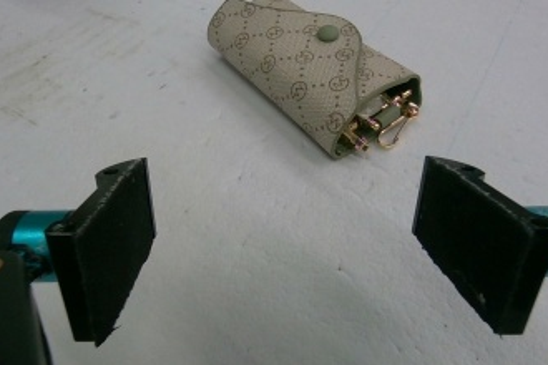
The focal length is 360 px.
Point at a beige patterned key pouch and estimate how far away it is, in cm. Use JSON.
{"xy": [347, 93], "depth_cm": 14.9}
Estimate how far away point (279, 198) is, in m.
0.155
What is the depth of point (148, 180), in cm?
11.0
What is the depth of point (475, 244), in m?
0.085
